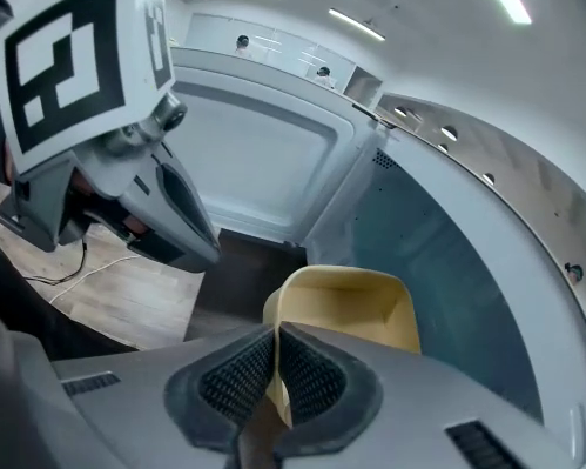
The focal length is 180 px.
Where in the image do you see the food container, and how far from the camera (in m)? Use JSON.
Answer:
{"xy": [350, 305], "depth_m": 0.161}

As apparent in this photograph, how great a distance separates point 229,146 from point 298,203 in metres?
0.134

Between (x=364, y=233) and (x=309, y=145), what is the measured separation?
20.4cm

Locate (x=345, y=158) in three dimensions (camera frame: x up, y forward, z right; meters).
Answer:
(0.101, 0.221, 0.071)

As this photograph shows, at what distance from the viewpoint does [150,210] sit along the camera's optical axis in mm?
75

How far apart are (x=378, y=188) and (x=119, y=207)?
0.308 m

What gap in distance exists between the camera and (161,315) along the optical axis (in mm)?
719

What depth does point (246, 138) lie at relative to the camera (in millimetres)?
206

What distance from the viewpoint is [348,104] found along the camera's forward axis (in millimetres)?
174

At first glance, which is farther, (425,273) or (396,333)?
(425,273)

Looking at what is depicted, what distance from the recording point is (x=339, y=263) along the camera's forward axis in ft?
0.951

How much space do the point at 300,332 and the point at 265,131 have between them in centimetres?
21.7

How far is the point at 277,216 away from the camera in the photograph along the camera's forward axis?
0.300m

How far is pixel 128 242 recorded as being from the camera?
0.260ft

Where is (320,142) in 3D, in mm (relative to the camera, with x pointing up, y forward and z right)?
(119, 215, 36)

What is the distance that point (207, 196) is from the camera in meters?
0.266

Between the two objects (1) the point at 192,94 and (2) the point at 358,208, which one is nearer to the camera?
(1) the point at 192,94

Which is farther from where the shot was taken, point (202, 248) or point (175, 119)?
point (202, 248)
